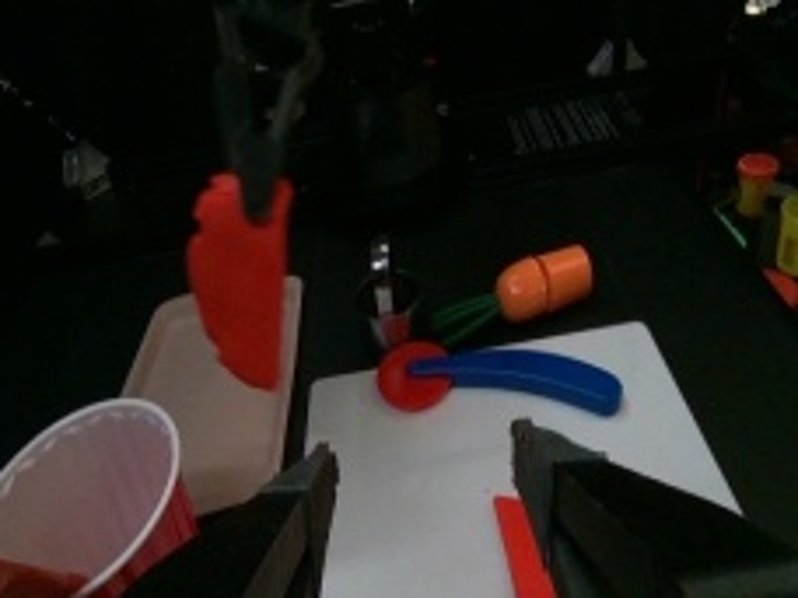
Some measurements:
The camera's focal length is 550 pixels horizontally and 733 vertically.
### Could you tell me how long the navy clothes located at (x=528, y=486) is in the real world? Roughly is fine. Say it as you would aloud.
not in this picture

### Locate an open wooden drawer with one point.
not found

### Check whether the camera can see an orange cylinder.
yes

